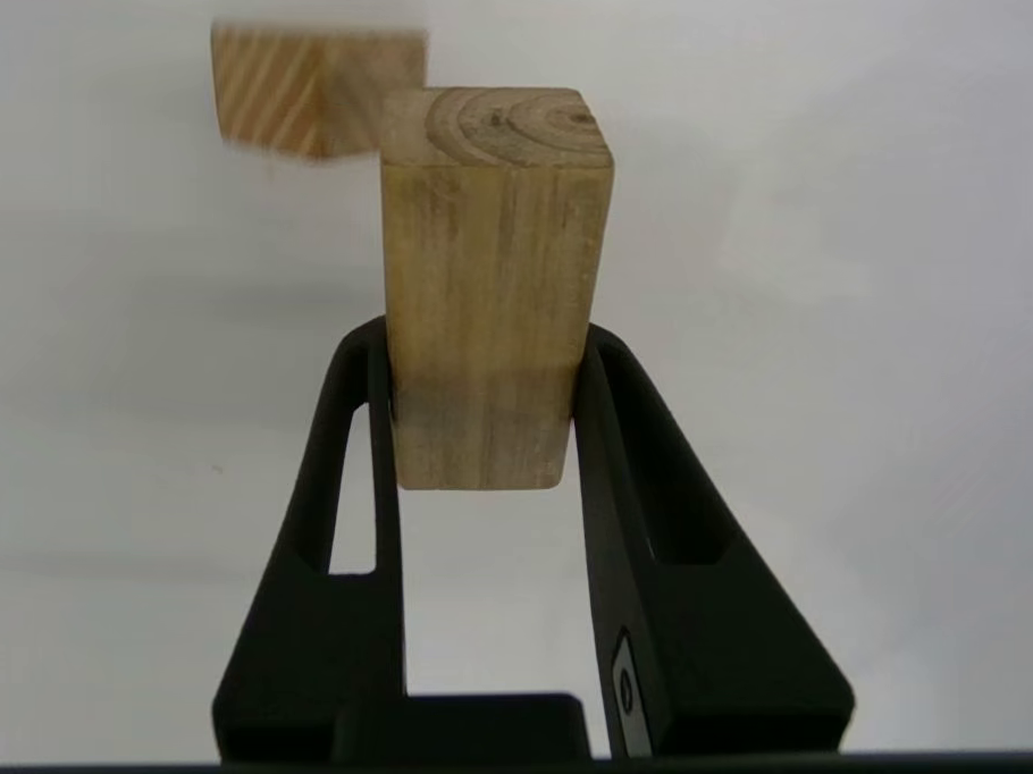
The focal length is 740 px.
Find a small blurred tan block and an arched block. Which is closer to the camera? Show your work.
Small blurred tan block: pixel (297, 87), depth: about 15.3 cm
Arched block: pixel (494, 287), depth: about 10.4 cm
Compare the depths: 10.4 < 15.3
Closer: arched block
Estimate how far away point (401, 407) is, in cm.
11.9
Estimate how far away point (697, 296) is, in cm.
20.7
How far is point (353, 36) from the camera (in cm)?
15.0
